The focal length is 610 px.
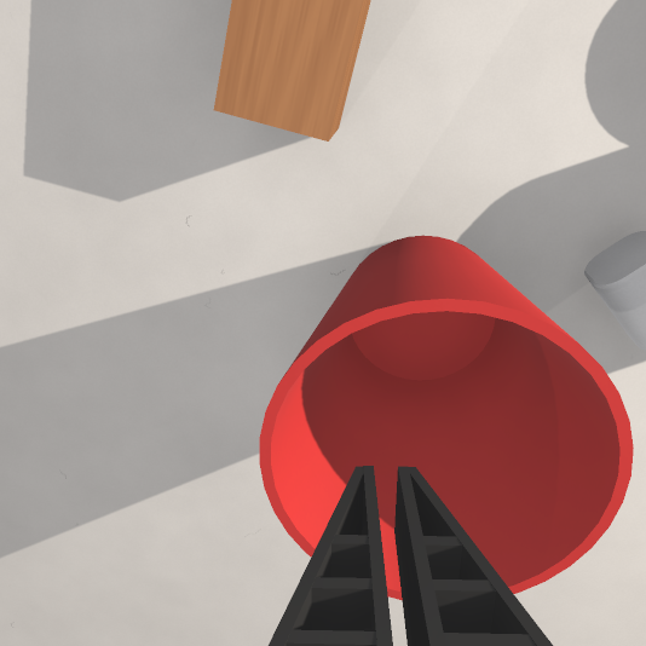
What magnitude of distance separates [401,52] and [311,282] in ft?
0.298

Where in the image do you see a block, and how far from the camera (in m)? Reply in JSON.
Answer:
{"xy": [292, 53], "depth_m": 0.177}

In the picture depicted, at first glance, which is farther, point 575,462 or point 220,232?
point 220,232

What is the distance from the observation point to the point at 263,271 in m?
0.247

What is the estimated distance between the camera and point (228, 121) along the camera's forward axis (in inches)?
8.86

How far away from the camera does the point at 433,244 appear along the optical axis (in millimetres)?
212

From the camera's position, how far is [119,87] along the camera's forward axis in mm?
224

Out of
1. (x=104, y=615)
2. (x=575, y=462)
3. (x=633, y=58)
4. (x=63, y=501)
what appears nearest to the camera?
(x=575, y=462)

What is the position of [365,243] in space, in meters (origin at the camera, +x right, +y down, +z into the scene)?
(0.017, -0.031, 0.238)

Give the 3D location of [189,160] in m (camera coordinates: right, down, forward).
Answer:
(-0.051, -0.062, 0.232)

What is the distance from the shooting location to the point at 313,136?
7.29 inches

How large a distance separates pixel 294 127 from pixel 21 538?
0.266 meters

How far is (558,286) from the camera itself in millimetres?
237

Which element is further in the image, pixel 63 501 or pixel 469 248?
pixel 63 501

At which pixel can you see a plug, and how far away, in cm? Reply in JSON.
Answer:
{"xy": [630, 286], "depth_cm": 20.4}

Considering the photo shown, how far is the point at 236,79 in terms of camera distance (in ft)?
0.593

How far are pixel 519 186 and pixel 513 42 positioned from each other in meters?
0.049

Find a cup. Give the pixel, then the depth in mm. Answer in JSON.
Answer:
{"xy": [450, 414], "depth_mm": 232}

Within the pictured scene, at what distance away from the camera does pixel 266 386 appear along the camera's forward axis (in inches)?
10.56

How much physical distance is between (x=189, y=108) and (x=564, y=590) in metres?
0.277
